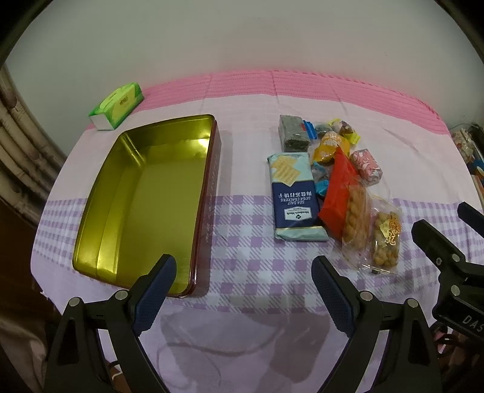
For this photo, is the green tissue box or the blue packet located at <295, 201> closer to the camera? blue packet
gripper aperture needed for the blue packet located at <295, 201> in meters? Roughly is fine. 0.05
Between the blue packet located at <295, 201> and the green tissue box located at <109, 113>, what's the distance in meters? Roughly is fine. 0.45
